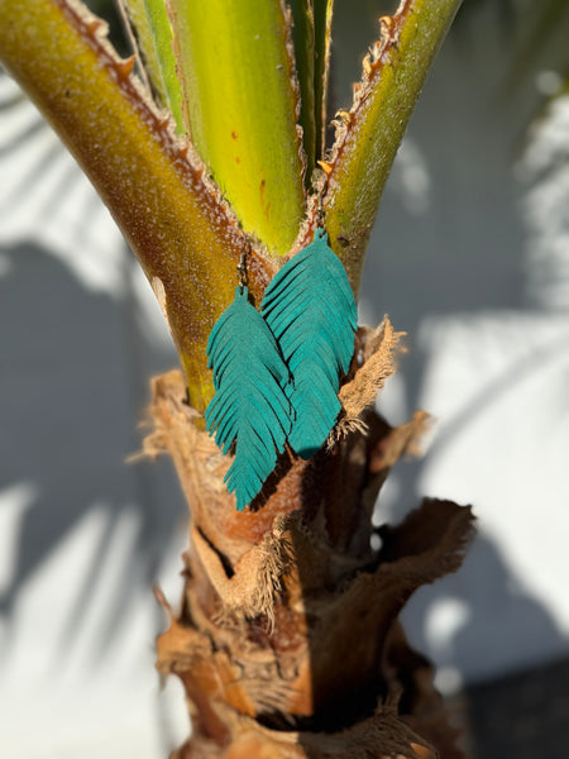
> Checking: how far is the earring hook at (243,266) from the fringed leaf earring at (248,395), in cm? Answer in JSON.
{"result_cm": 4.1}
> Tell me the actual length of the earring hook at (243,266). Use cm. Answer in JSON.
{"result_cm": 1.7}
